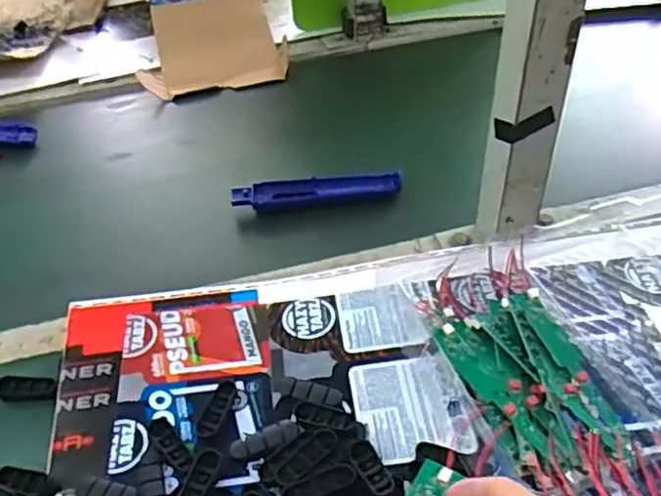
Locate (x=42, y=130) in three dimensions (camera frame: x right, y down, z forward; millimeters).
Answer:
(-362, -148, 798)

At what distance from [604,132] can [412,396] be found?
0.457 metres

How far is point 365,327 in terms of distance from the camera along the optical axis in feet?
1.705

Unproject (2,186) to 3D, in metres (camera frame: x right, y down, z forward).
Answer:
(-0.388, -0.073, 0.752)

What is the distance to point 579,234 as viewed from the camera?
0.583m

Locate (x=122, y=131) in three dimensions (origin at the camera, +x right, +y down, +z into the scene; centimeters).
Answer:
(-25.9, -14.5, 79.2)

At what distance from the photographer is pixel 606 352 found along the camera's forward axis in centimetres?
49.0

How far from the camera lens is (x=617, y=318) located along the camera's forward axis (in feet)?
1.692

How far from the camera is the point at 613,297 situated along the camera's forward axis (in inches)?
21.04

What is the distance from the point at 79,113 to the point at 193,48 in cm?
18.3

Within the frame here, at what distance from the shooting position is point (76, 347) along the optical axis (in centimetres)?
51.3

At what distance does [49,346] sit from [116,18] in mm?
677

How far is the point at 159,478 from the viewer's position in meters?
0.431

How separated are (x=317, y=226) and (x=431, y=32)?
447 mm

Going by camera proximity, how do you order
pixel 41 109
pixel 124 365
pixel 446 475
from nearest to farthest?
1. pixel 446 475
2. pixel 124 365
3. pixel 41 109

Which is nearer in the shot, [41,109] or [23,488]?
[23,488]

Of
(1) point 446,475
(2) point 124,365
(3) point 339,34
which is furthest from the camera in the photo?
(3) point 339,34

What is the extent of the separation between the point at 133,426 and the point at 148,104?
1.631ft

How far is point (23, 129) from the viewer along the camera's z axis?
79.6cm

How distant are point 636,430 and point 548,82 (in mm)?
254

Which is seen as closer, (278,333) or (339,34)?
(278,333)

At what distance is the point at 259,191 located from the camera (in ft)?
2.183
